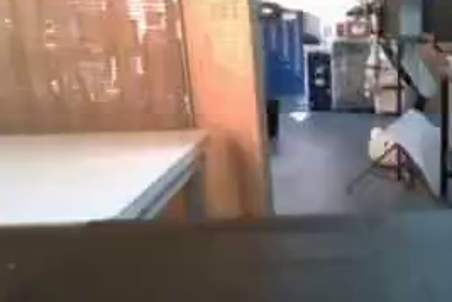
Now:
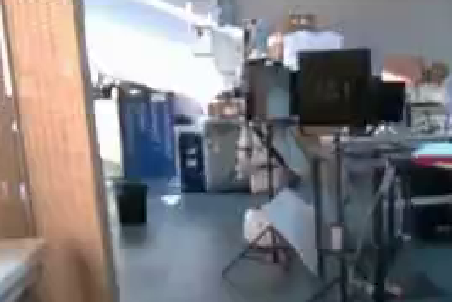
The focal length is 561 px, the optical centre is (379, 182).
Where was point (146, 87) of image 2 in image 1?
[278, 6]
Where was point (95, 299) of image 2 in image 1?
[252, 190]
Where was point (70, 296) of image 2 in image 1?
[229, 186]
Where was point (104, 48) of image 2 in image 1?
out of view
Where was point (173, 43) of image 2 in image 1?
out of view
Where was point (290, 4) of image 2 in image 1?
out of view
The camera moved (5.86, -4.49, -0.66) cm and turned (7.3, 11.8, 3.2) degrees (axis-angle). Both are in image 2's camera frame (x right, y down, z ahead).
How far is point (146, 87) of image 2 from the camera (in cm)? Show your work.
Same point in image 1: (278, 6)
Lens distortion: small
Corrected for the turn = (278, 6) rotated by (-7.3, -11.8, -3.2) degrees = (149, 83)
Shift in y = 83 − 87 = -4 px, too small to triangulate
Depth by eye ≈ 663.6 cm
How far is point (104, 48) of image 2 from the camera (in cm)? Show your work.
Same point in image 1: out of view, so can't triangulate
Depth by eye ≈ 648.4 cm
